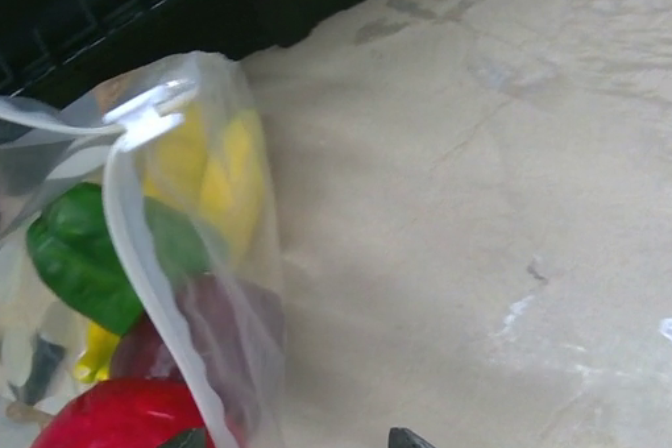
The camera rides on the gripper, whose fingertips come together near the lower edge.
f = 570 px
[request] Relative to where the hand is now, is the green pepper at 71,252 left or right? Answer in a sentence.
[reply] With the gripper as reference, the green pepper at 71,252 sits to the left.
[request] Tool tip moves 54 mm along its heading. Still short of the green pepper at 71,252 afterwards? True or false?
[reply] True
